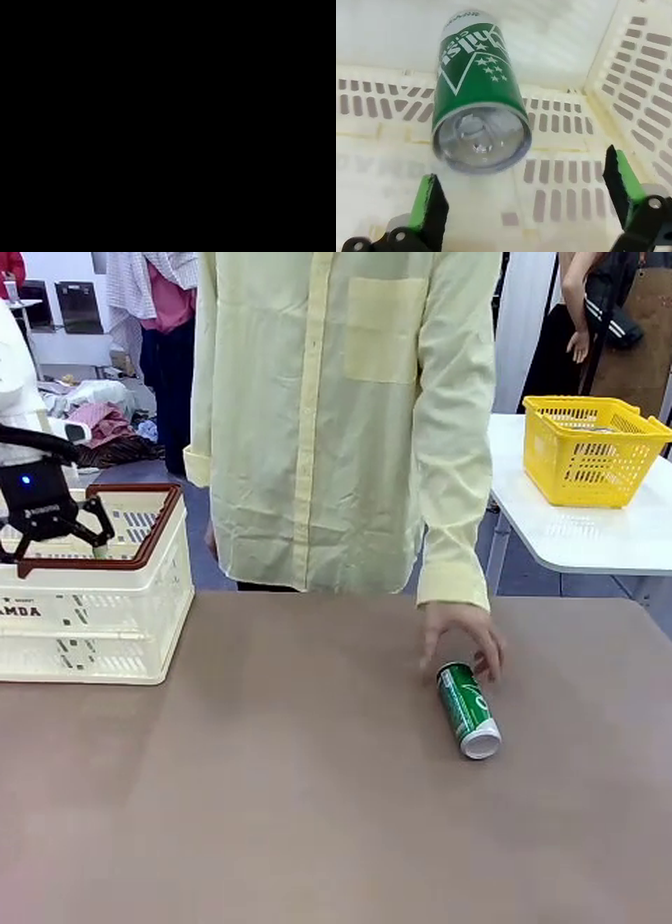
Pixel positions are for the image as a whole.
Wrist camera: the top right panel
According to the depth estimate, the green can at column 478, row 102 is 0.15 meters from the camera.
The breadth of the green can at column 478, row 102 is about 0.05 meters.
